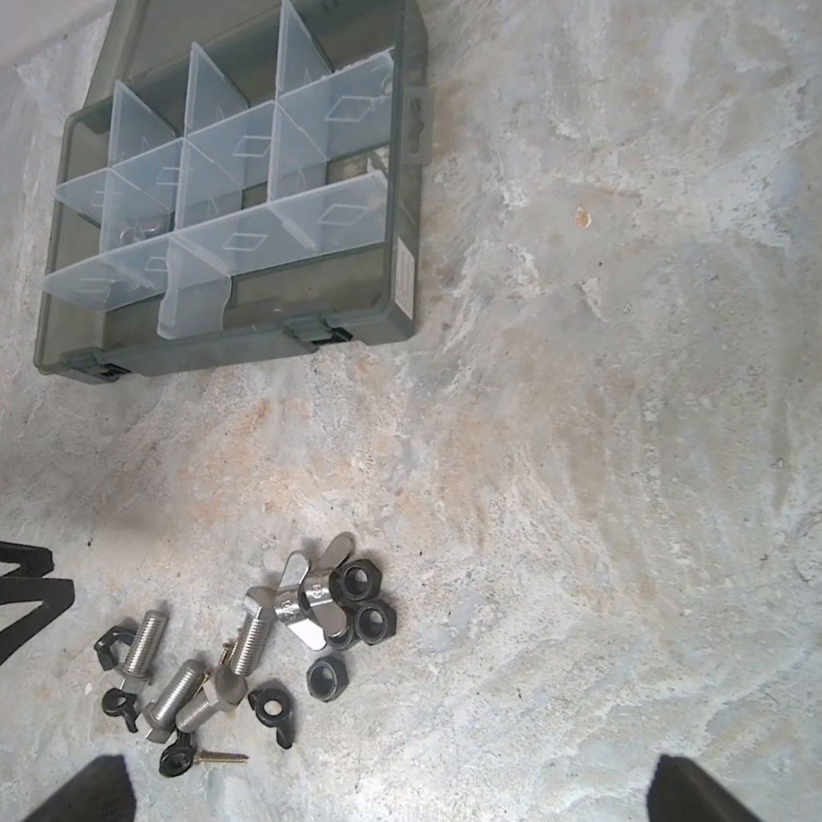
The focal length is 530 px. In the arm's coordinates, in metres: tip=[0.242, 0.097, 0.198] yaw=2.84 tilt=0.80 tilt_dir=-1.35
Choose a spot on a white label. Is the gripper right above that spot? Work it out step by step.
White label: pixel (405, 256)
Where the gripper would land: (557, 666)
Error right in the picture ≈ -0.062 m
Error up in the picture ≈ 0.205 m
Picture right, in the arm's axes = (cos(yaw), sin(yaw)) = (cos(2.84), sin(2.84)) = (-0.955, 0.297)
Picture up, in the arm's axes = (-sin(yaw), cos(yaw)) = (-0.297, -0.955)
Move = error right · picture right + error up · picture up = -0.062 · (-0.955, 0.297) + 0.205 · (-0.297, -0.955) = (-0.002, -0.214) m
Target = tip + move = (0.242, 0.097) + (-0.002, -0.214) = (0.240, -0.117) m
Distance to move = √((-0.002)² + (-0.214)²) = 0.214 m
Lined up (within 0.02 m)? 0.214 ≥ 0.02, so no
